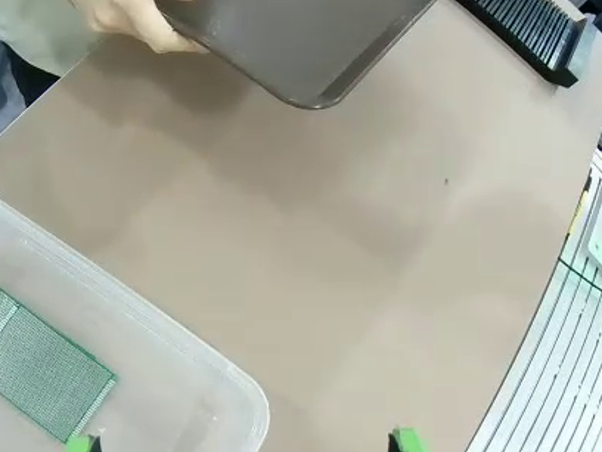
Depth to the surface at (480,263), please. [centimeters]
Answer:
60.5 centimeters from the camera.
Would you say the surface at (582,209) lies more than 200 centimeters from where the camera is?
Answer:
no
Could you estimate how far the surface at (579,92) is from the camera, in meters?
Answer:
I'd estimate 0.777 meters.
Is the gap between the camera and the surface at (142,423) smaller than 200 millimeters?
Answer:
no
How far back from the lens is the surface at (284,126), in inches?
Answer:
Somewhere near 22.9 inches.
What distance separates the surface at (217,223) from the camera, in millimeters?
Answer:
Around 523 millimeters.
